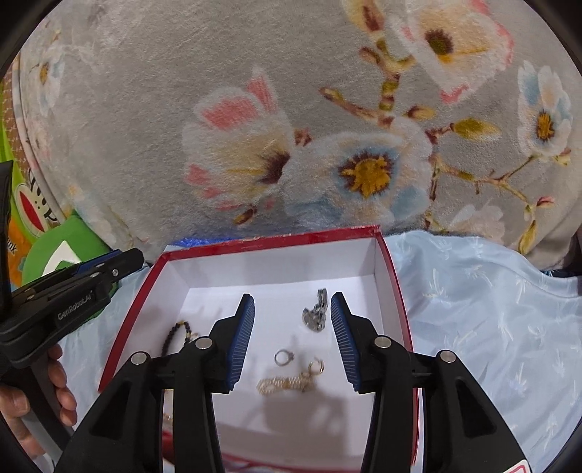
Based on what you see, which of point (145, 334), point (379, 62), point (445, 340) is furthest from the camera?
point (145, 334)

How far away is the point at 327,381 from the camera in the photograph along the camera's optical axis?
0.707 ft

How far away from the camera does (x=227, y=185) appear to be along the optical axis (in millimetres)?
307

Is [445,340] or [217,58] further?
[445,340]

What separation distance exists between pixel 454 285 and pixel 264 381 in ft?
0.889

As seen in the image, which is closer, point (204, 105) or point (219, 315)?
point (204, 105)

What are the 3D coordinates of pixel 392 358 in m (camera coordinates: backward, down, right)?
(-0.067, 0.041, 0.035)

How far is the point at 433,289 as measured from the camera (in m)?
0.243

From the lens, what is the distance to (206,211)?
1.156 feet

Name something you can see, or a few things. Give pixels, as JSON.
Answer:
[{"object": "light blue satin sheet", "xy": [484, 302]}]

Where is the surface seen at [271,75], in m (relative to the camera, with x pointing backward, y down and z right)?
(-0.188, -0.177, -0.022)

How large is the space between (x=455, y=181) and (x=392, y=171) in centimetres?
10.3

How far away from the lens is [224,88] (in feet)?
0.654

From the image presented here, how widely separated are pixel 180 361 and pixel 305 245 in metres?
0.225

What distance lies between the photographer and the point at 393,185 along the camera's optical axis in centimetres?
27.1

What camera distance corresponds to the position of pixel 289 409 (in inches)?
7.78

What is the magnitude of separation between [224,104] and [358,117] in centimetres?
15.2

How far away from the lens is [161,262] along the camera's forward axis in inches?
12.41
